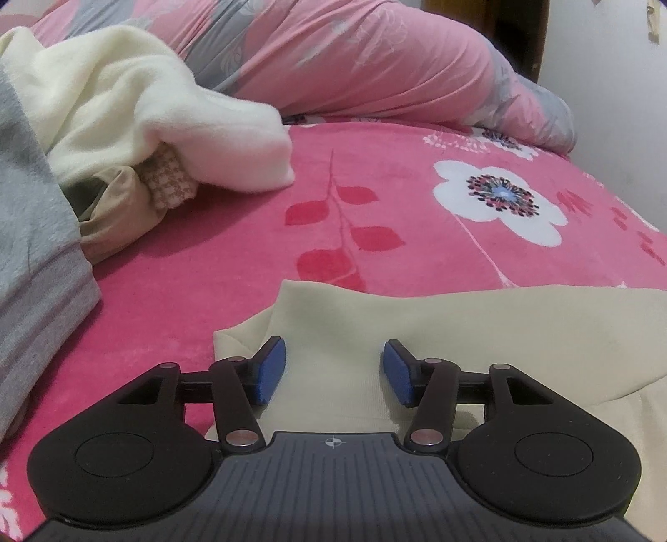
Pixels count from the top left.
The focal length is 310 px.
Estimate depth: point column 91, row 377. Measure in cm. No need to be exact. roughly 13 cm
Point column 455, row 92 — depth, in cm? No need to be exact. roughly 55 cm
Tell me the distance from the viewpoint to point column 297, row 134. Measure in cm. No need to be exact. roughly 50 cm
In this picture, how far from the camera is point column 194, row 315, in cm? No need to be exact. roughly 19 cm
